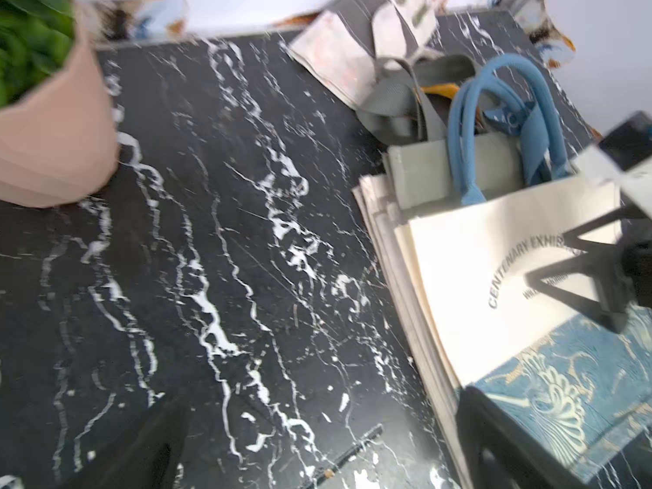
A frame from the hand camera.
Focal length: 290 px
Gripper needs to go left or right to reach the pot at (28, 131)?
Left.
How far to go forward till I'm level with the pot at (28, 131)?
11.4cm.
What's the vertical misalignment between the gripper heading and the pot at (28, 131), seen in the wrist cam?
6.3cm up.
